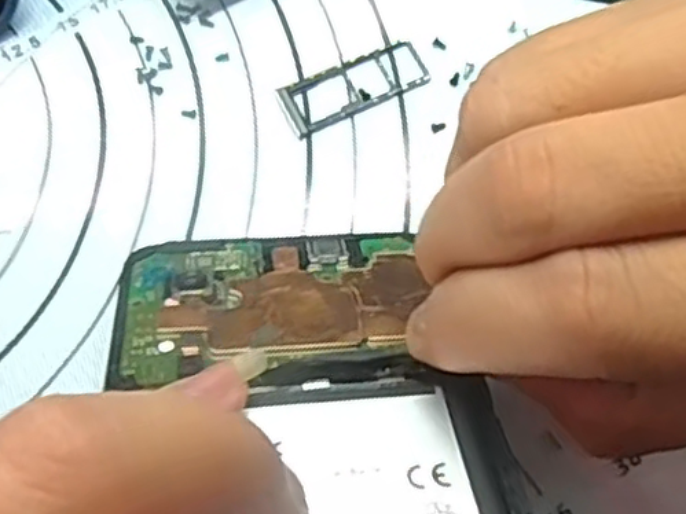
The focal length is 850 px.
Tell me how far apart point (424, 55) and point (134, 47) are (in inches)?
3.08

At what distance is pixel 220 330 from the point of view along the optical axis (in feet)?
0.575

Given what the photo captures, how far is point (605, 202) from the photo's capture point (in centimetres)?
12.2

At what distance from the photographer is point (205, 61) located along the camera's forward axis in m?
0.225

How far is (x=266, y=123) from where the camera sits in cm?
21.9

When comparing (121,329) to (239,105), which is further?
(239,105)

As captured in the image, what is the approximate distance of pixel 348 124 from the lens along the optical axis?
0.717ft

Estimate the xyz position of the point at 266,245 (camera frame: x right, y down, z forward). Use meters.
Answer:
(-0.018, -0.003, 0.198)

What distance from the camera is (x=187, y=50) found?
226 mm

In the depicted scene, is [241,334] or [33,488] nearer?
[33,488]

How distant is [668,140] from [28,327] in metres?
0.150

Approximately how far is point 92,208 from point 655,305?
14.1 centimetres

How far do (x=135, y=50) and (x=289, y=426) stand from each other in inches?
4.74

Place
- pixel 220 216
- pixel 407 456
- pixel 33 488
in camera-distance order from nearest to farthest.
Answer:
pixel 33 488 → pixel 407 456 → pixel 220 216

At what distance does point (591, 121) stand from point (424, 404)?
2.46 inches

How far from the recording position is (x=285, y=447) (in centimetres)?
15.1

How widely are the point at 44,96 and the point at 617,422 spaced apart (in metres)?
0.161

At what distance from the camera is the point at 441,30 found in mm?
226

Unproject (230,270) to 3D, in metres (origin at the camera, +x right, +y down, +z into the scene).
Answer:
(-0.025, 0.002, 0.190)

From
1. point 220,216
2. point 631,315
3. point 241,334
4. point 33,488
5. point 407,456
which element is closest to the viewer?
point 33,488

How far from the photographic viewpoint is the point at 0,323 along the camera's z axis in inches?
7.96

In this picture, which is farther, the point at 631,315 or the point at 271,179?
the point at 271,179

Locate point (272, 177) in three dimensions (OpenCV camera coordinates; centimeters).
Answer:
(-1.8, -2.0, 21.4)
